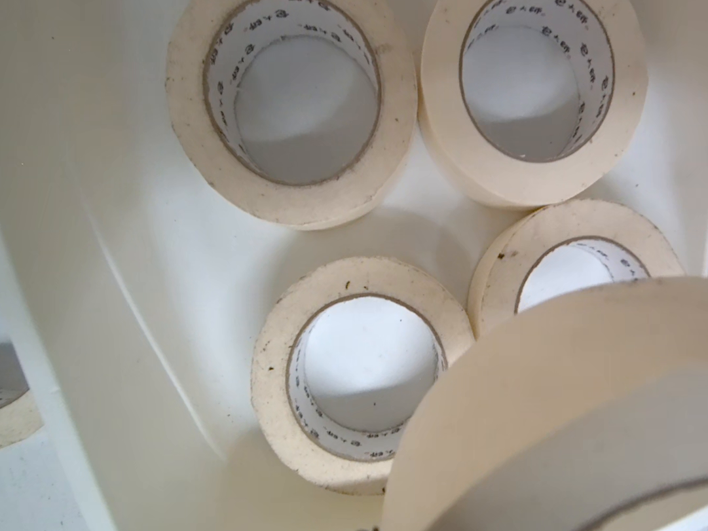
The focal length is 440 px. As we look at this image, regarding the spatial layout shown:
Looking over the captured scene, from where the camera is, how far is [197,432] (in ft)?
0.771

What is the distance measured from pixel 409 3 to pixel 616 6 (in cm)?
10.7

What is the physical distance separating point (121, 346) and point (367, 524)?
0.135 meters

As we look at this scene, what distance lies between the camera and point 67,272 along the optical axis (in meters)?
0.192

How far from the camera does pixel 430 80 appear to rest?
21.4 centimetres

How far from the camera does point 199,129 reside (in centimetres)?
22.1

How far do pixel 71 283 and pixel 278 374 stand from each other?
0.087 meters

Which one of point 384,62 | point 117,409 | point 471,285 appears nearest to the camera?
point 117,409

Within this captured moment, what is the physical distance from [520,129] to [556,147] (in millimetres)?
23

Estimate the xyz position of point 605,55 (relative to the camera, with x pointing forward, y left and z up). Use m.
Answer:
(0.213, -0.128, 0.100)

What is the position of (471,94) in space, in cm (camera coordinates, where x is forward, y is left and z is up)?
(24.7, -6.7, 8.9)

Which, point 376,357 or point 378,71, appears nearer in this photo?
point 378,71

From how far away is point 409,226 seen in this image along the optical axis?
250mm

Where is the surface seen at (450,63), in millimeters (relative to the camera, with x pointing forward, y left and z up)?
(214, -48, 90)

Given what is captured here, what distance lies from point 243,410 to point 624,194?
25.0 centimetres

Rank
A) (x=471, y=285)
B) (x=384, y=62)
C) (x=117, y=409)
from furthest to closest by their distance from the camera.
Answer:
(x=471, y=285), (x=384, y=62), (x=117, y=409)

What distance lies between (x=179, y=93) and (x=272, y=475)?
0.184 m

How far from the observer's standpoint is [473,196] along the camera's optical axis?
23.7 centimetres

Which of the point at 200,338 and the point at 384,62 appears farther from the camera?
the point at 200,338

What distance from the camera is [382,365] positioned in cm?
25.1

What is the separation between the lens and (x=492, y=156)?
21.2cm

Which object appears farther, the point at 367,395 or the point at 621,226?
the point at 367,395

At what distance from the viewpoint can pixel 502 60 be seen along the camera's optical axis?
246 millimetres
